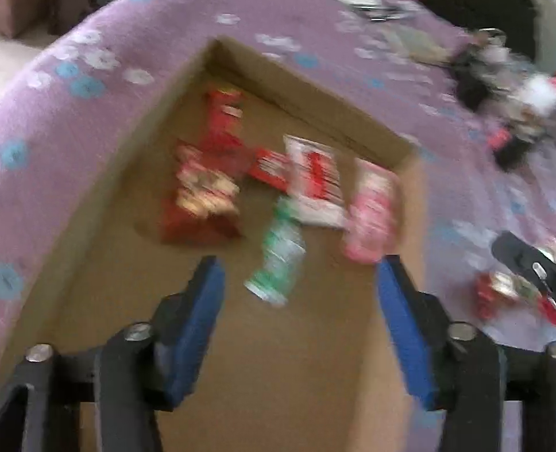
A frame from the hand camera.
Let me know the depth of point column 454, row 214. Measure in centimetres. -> Roughly 33.2 cm from the viewpoint.
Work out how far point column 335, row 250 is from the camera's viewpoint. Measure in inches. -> 9.9 in from the camera.
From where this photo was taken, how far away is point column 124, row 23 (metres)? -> It's about 0.254 m away.
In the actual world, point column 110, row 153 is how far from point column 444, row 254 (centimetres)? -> Looks like 28.4 cm.
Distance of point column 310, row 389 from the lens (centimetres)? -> That's 20.2 cm.
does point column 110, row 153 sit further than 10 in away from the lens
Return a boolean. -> False
